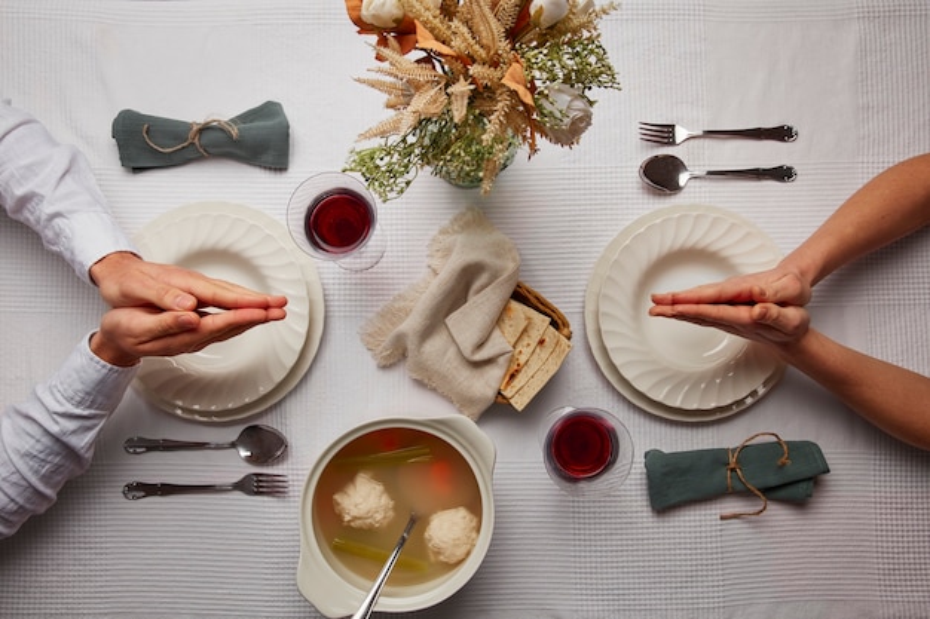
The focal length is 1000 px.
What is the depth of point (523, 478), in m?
1.207
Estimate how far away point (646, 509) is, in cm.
121.0
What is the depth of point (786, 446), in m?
1.207
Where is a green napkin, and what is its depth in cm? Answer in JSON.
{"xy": [736, 472], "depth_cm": 120.0}
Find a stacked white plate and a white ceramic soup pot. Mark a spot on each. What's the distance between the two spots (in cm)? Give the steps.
Stacked white plate: at (254, 349), depth ≈ 117.9 cm
White ceramic soup pot: at (394, 598), depth ≈ 110.7 cm
Gap in the image plane ≈ 32.2 cm
Depth gap = 117.9 - 110.7 = 7.2 cm
Straight-line distance = √(gap in the image plane² + depth gap²) = √(32.2² + 7.2²) = 33.0 cm
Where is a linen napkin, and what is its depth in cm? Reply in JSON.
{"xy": [453, 315], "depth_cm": 116.9}
